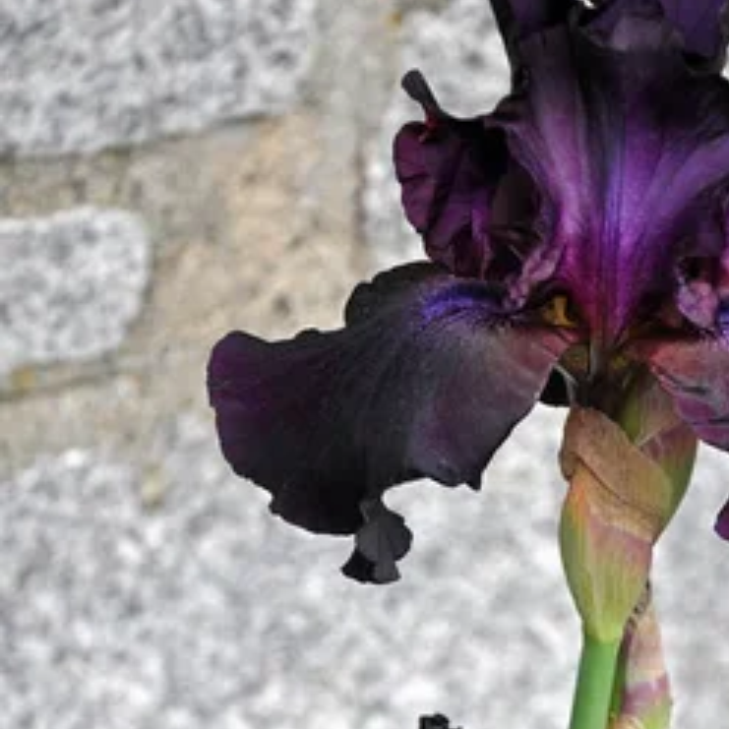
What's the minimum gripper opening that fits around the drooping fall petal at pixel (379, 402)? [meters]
0.057 meters

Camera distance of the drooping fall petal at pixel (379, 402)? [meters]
0.532 meters

